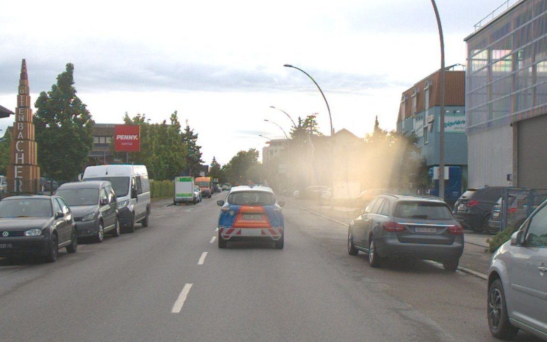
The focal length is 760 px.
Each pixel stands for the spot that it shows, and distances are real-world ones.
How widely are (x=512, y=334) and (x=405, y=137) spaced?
2353 inches

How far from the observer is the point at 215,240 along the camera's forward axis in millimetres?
22072

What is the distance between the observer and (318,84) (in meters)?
55.1

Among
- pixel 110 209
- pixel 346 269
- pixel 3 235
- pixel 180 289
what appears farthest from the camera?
pixel 110 209

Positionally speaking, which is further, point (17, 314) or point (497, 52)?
point (497, 52)

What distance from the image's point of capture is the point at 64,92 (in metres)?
48.1

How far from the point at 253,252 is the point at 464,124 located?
51.0 m

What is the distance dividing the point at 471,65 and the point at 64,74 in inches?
1138

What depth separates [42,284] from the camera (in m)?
12.5

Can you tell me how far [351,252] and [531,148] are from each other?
29.8 meters

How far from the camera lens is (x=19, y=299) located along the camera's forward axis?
1087cm

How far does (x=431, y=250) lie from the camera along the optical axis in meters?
14.7

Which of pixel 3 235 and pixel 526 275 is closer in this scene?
pixel 526 275

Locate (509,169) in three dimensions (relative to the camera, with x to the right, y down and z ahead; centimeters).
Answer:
(1476, -6, 4772)

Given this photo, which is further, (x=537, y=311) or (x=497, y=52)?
(x=497, y=52)

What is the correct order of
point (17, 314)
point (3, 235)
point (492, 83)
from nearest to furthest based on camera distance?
point (17, 314)
point (3, 235)
point (492, 83)

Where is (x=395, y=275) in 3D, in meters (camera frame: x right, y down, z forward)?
(2.22, 1.81, 13.77)

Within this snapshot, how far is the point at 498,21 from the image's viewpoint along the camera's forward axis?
4975 centimetres

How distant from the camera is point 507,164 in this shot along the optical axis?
47963 millimetres

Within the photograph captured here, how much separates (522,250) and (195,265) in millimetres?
8311

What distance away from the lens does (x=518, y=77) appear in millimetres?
46992

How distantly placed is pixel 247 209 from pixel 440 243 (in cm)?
560

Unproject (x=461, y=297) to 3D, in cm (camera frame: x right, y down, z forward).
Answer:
(279, 179, 1125)
